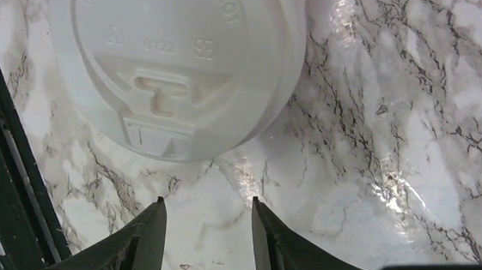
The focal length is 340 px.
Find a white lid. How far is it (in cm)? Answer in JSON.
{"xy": [181, 51], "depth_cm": 10.5}
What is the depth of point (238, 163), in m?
0.24
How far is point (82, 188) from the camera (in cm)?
28.5
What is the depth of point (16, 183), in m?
0.31
